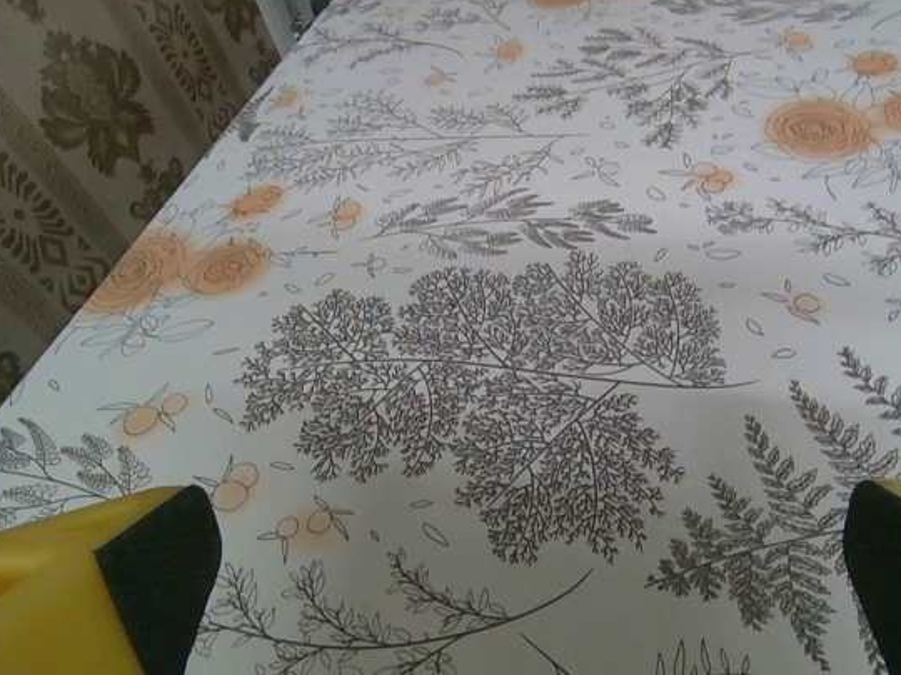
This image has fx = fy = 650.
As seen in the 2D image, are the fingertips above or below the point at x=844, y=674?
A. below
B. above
B.
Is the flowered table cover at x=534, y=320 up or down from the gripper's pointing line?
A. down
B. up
A.
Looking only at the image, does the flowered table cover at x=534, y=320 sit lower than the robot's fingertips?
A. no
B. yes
A.
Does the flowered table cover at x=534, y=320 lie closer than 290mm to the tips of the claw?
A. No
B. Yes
B.
